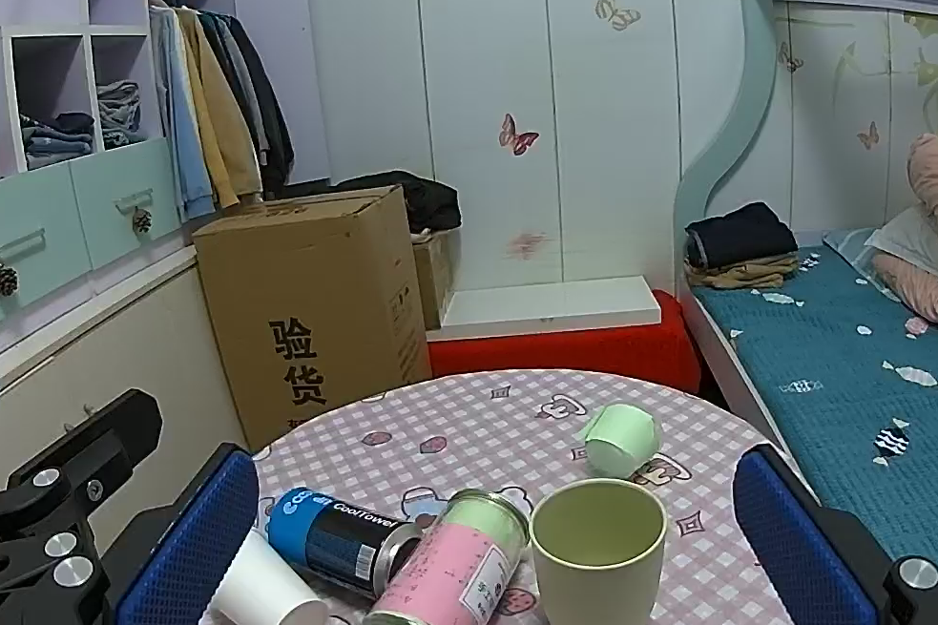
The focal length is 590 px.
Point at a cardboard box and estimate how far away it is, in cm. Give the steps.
Pixel: (432, 246)
Endpoints: (435, 232), (443, 318)
Apparent span = sqrt((443 - 435)^2 + (318 - 232)^2) = 86 px
Physical span ≈ 25.8 cm
Distance = focal length * physical span / apparent span = 590 * 25.8 / 86 = 177.0 cm
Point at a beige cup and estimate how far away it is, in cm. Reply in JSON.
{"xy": [596, 535], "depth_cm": 35.0}
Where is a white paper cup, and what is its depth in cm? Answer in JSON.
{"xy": [262, 595], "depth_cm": 33.2}
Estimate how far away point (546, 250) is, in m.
1.94
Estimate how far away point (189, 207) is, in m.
1.35
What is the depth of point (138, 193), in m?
1.20
